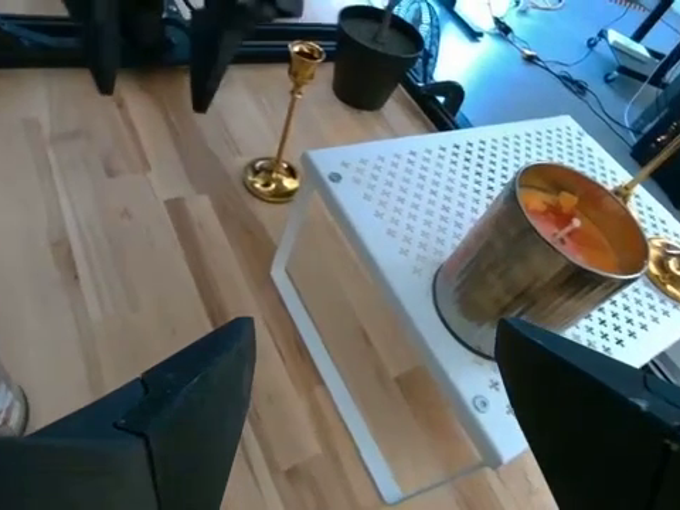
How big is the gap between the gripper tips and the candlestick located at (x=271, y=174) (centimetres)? About 41.9 centimetres from the candlestick located at (x=271, y=174).
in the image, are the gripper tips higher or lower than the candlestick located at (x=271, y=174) The gripper tips are lower in the image.
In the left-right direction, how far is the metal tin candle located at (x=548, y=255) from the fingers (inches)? Something like 3.2 inches to the right.
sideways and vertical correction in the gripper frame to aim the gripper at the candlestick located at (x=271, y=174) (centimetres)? Move 9.0 centimetres to the left and 4.0 centimetres down.
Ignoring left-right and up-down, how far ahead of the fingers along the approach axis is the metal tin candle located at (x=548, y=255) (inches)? Approx. 3.8 inches.
